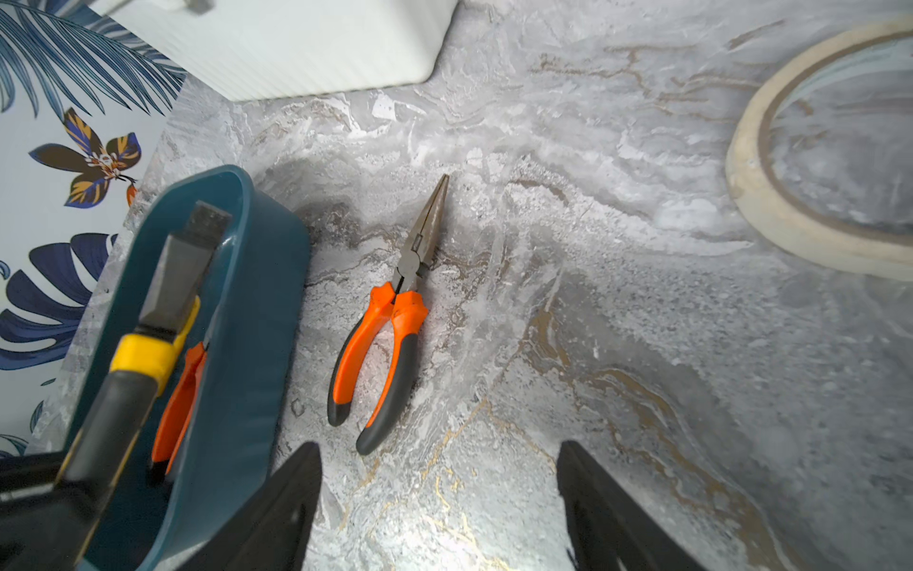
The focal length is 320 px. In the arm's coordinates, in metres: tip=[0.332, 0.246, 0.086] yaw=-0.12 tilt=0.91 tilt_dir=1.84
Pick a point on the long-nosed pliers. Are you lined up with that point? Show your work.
Long-nosed pliers: at (395, 321)
Where the gripper would land if lowered straight down: (510, 439)
Error right in the picture ≈ -0.058 m
Error up in the picture ≈ 0.057 m
Picture right, in the arm's axes = (cos(yaw), sin(yaw)) = (cos(-0.12), sin(-0.12)) = (0.993, -0.120)
Picture up, in the arm's axes = (-sin(yaw), cos(yaw)) = (0.120, 0.993)
Move = error right × picture right + error up × picture up = -0.058 × (0.993, -0.120) + 0.057 × (0.120, 0.993) = (-0.051, 0.064) m
Target = tip + move = (0.332, 0.246) + (-0.051, 0.064) = (0.281, 0.310) m
Distance to move = √((-0.051)² + 0.064²) = 0.082 m
Lined up (within 0.02 m)? 0.082 ≥ 0.02, so no
